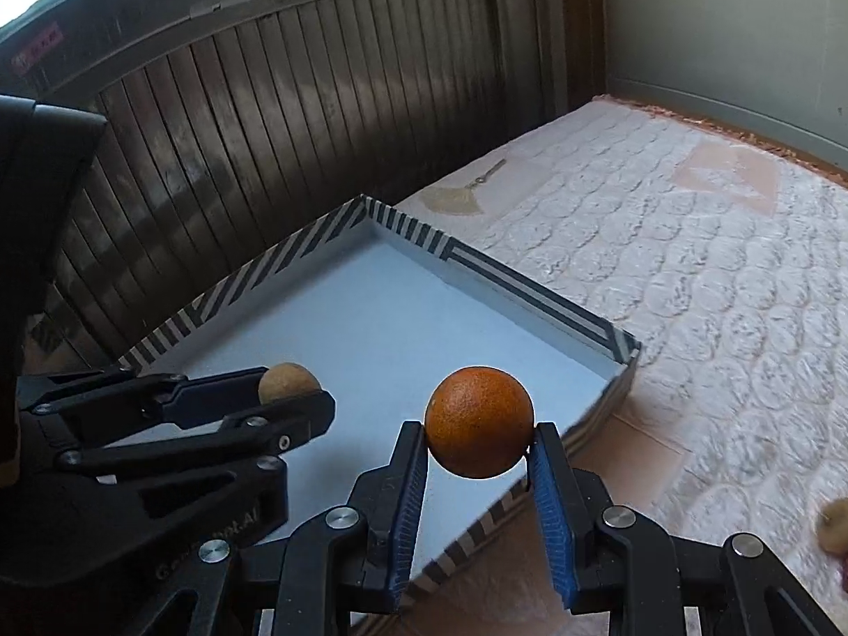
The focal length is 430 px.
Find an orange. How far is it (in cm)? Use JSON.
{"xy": [480, 412], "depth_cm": 11.1}
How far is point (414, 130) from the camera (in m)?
0.479
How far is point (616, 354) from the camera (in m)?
0.192
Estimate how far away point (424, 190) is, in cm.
36.9
